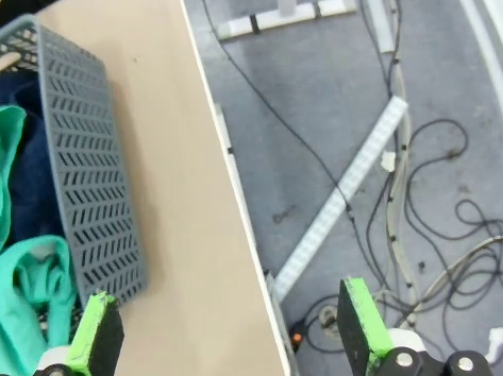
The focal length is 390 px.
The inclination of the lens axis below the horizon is 83 degrees.
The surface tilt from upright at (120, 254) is 0 degrees.
